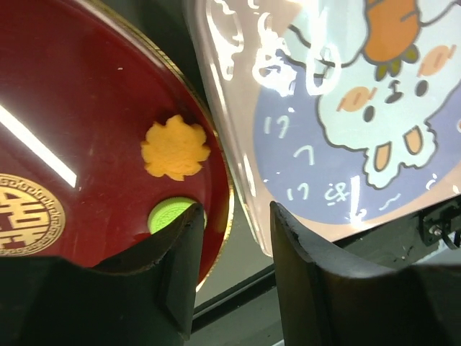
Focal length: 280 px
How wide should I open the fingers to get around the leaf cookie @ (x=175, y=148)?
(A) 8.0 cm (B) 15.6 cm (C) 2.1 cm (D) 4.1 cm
(D)
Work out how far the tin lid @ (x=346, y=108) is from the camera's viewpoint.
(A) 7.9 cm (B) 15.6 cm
(B)
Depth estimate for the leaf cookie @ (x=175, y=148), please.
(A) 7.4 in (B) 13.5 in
(A)
